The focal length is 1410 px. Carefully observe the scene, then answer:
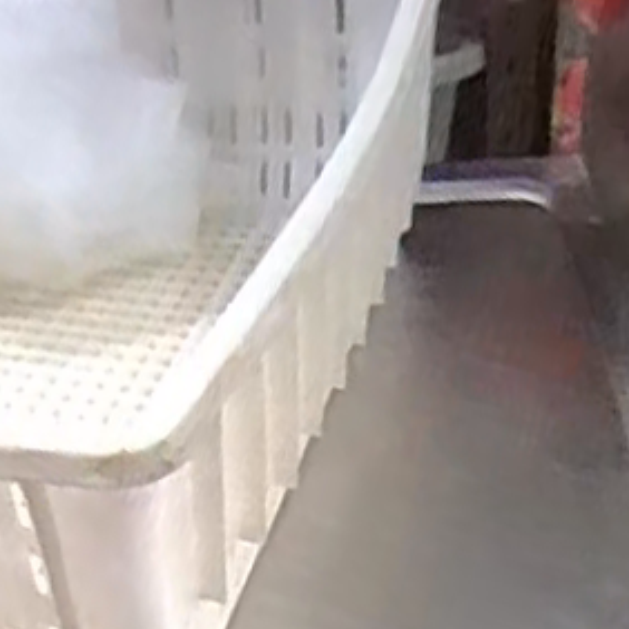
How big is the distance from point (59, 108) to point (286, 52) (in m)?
0.145

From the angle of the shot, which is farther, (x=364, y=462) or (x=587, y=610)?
(x=364, y=462)

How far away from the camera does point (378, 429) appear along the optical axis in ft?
2.489

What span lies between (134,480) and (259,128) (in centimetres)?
49.6

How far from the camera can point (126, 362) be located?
801 mm

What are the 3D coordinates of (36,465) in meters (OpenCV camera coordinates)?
(-0.089, 0.048, 0.445)

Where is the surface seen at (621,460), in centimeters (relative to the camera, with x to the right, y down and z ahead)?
(16.1, 7.7, 74.4)

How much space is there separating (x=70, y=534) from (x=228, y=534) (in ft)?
0.265

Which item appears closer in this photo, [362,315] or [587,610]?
[587,610]

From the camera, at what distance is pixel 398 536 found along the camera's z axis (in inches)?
27.08

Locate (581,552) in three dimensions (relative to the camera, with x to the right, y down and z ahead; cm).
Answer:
(12.7, 11.3, 66.6)

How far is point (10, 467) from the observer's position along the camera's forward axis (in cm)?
44.9

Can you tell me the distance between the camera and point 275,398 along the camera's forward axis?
1.805ft

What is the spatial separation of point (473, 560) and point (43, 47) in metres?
0.419

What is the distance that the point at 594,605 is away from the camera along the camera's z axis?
63.6 centimetres

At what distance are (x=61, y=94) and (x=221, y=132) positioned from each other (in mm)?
112

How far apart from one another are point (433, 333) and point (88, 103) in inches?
10.03

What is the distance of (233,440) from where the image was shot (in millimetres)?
514

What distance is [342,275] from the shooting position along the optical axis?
0.644 m

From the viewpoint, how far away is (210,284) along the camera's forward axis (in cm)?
82.4
